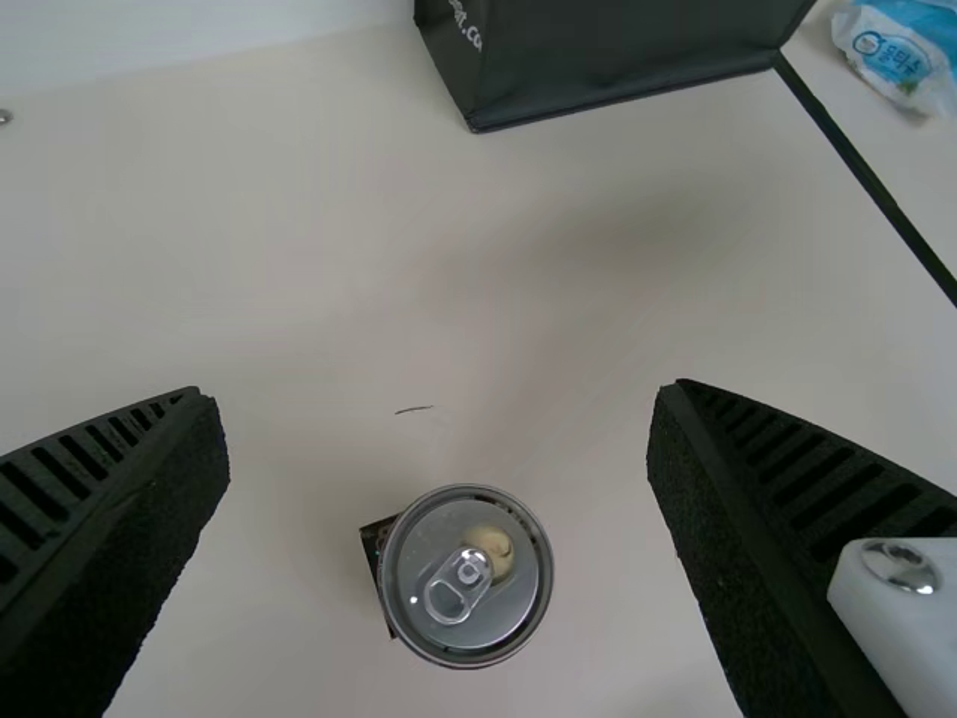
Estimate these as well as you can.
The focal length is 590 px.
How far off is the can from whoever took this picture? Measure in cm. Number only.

18.7

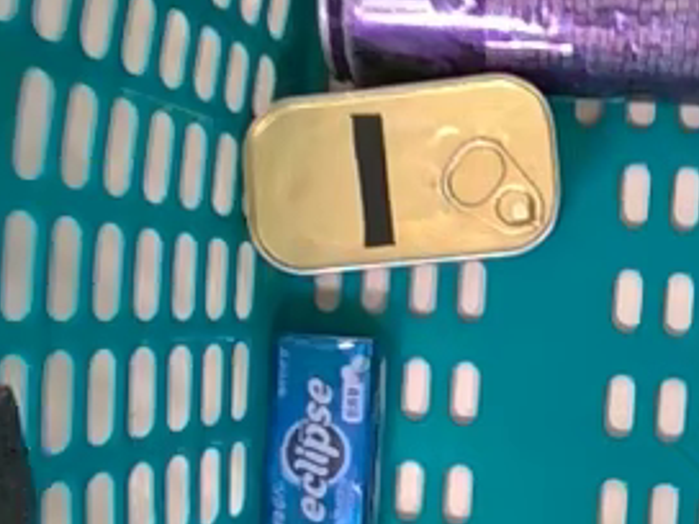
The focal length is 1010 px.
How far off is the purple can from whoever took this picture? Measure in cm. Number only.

30.3

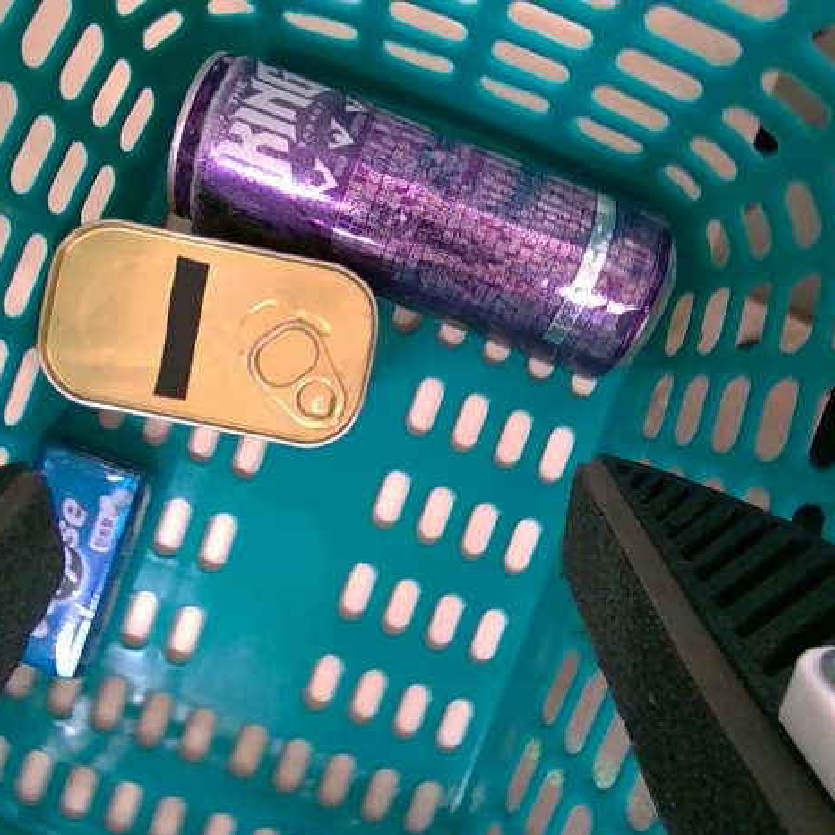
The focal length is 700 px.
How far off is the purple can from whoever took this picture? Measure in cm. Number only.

20.7

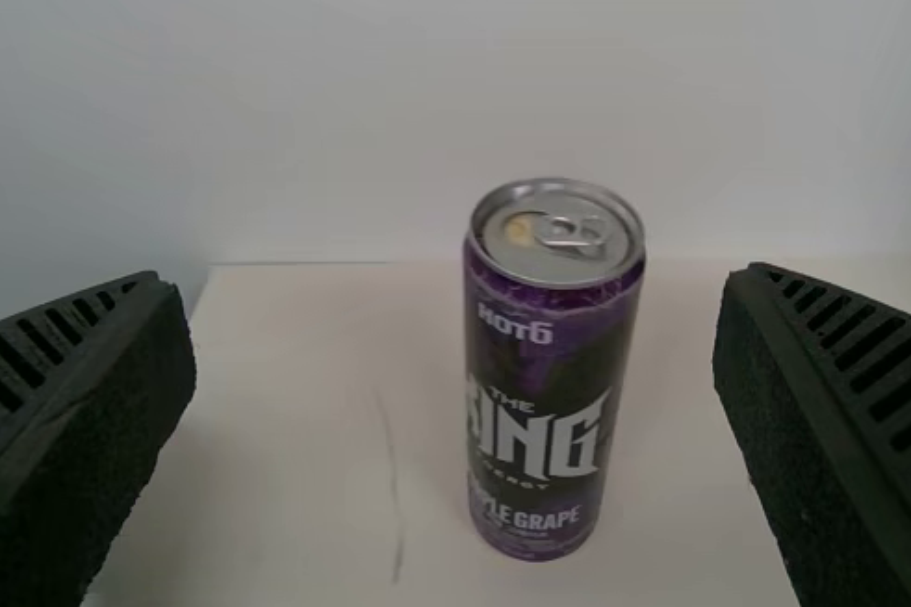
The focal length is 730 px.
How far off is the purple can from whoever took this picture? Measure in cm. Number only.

22.3

